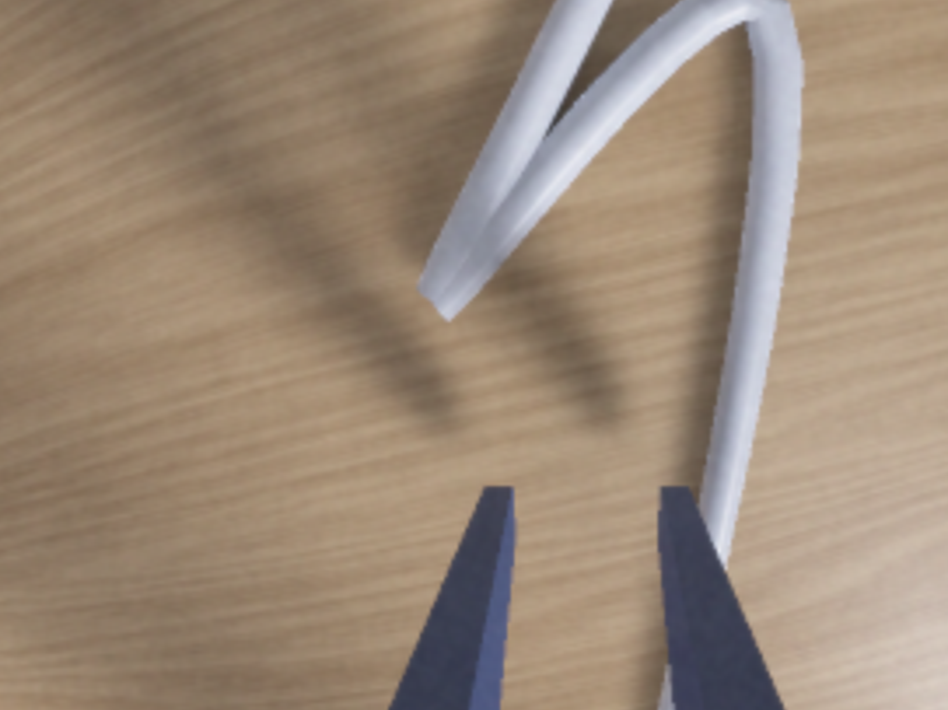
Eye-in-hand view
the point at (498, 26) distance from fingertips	6.8 cm.
